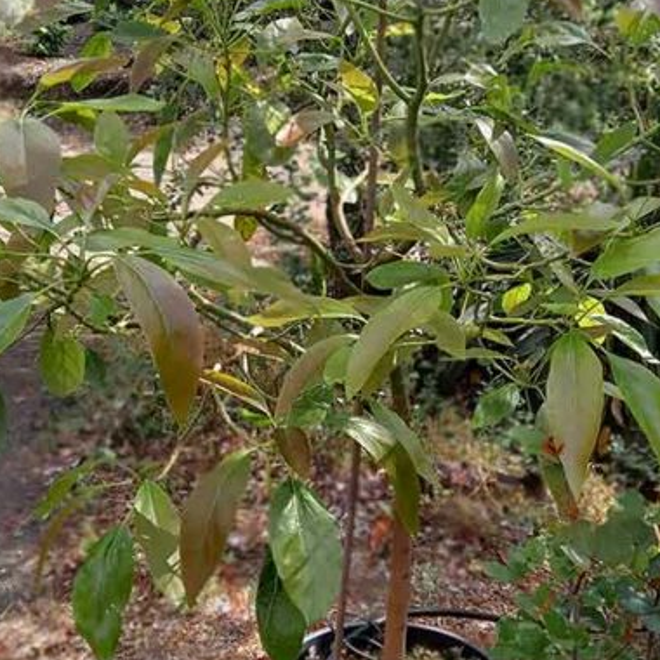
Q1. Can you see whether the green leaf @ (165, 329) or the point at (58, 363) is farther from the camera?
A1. The point at (58, 363).

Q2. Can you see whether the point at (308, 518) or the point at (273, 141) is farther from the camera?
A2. The point at (273, 141).

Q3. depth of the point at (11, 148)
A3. ~5.4 ft.

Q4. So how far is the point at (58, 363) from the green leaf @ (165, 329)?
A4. ~1.6 ft.

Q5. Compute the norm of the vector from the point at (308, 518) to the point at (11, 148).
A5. ~1.7 ft.

